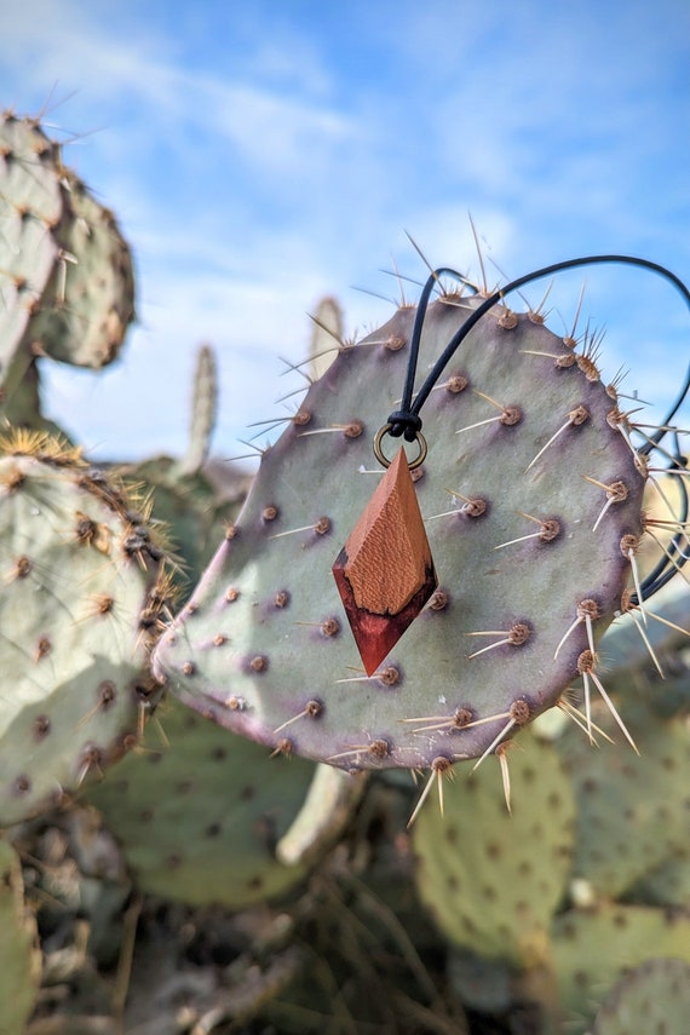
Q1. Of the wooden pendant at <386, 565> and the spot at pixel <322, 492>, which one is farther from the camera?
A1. The spot at pixel <322, 492> is the farther one.

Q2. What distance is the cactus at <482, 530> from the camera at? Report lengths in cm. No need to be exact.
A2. It's about 31 cm away.

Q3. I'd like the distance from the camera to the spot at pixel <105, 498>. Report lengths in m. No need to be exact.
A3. I'd say 0.38 m.

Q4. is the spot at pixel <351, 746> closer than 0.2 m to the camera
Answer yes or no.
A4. no

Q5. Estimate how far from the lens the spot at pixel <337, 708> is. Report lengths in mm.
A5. Roughly 323 mm from the viewpoint.

